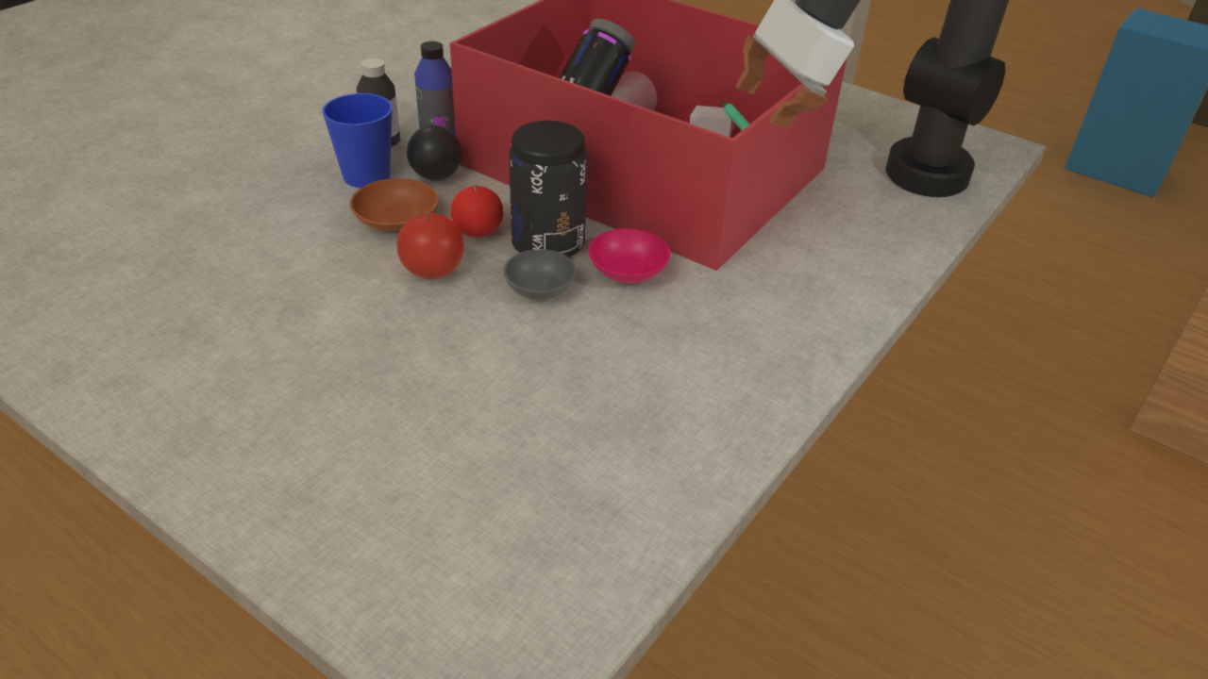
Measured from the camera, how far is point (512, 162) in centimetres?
107.9

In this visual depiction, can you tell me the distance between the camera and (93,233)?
3.796 feet

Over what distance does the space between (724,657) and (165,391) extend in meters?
1.125

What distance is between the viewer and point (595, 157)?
1163 millimetres

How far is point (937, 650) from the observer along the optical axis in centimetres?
175.1

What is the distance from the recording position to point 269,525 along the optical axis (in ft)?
2.741

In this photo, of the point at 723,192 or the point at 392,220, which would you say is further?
the point at 392,220

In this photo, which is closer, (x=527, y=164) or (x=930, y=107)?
(x=527, y=164)

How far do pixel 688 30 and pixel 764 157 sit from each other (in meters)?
0.309

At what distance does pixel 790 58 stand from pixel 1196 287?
228.6 centimetres

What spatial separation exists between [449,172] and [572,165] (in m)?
0.244

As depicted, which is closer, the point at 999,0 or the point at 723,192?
the point at 723,192

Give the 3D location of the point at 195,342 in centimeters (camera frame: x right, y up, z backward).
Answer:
(-42.5, -0.3, -101.4)

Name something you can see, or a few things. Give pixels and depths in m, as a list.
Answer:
- cup (360, 140): 1.203 m
- bottle (434, 88): 1.307 m

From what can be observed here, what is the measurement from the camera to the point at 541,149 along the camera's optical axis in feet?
3.482

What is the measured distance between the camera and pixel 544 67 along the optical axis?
138.0cm

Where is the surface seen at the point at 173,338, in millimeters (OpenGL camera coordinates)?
(-450, 1, -1018)

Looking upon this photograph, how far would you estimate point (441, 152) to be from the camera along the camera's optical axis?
122.9cm
